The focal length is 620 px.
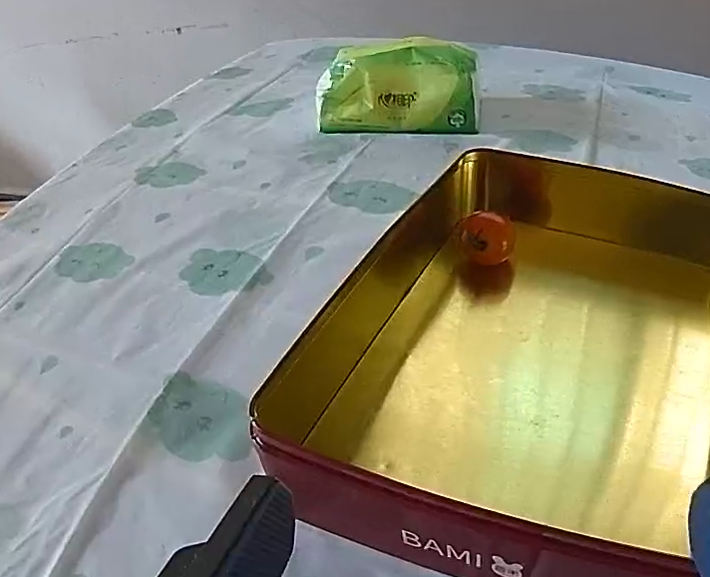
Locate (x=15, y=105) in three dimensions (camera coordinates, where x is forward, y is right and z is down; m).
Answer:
(1.504, -0.991, -0.514)

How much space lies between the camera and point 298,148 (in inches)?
19.89

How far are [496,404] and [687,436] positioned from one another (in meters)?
0.088

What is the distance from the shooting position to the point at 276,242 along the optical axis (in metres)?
0.390

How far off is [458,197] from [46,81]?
4.765 feet

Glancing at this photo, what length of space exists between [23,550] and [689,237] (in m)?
0.389

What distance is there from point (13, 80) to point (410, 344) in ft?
5.402

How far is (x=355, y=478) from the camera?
19.1 cm

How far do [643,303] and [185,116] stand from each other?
0.484 metres

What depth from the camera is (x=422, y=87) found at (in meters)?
0.487

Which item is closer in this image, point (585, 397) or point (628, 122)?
point (585, 397)

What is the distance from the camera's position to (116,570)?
217 mm

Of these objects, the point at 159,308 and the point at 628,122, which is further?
the point at 628,122

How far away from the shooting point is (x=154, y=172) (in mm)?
503

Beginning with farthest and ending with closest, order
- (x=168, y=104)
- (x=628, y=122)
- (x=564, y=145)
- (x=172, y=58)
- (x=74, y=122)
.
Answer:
1. (x=74, y=122)
2. (x=172, y=58)
3. (x=168, y=104)
4. (x=628, y=122)
5. (x=564, y=145)

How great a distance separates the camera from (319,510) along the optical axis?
0.710 ft

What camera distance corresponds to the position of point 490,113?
537mm

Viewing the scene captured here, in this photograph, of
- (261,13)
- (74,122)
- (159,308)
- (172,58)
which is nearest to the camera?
(159,308)

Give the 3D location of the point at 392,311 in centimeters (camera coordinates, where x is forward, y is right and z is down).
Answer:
(32.0, 1.9, 1.2)

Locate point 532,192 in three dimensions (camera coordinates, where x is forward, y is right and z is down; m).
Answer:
(0.362, 0.108, -0.060)

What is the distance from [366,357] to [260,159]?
0.839ft

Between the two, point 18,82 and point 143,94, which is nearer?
point 143,94

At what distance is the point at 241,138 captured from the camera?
53.6cm
